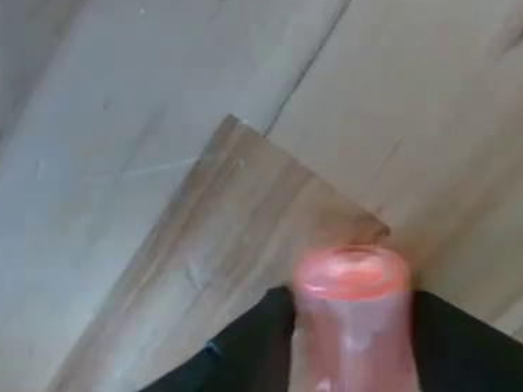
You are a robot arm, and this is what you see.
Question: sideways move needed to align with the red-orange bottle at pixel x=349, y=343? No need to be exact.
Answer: Left 3 mm.

